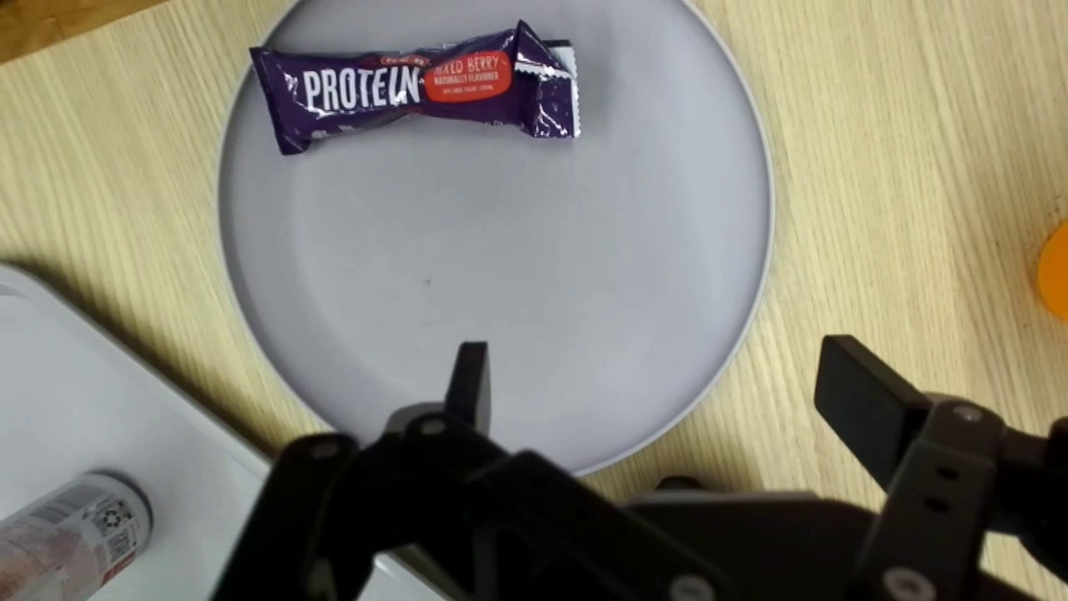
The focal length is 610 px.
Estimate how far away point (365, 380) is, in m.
0.317
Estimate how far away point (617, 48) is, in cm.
28.1
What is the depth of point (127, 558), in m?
0.332
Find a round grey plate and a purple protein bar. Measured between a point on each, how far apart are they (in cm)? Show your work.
Round grey plate: at (517, 234), depth ≈ 30.0 cm
Purple protein bar: at (409, 87), depth ≈ 27.1 cm
Difference across the image ≈ 7.8 cm
Depth difference = 30.0 − 27.1 = 2.9 cm
Straight-line distance = √(difference across the image² + depth difference²) = √(7.8² + 2.9²) = 8.3 cm
